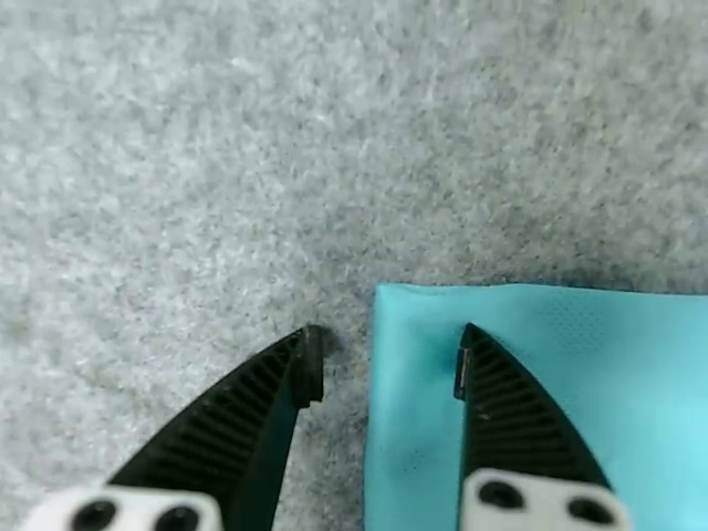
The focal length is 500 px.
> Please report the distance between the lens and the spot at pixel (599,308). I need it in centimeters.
Approx. 11.7 cm
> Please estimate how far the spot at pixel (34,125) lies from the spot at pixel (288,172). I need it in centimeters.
Approx. 5.2 cm
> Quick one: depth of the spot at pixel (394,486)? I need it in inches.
Approx. 5.0 in
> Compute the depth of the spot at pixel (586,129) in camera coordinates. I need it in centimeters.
Approx. 11.0 cm
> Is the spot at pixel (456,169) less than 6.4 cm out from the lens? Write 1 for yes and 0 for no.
0
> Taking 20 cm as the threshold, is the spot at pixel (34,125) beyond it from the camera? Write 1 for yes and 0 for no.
0
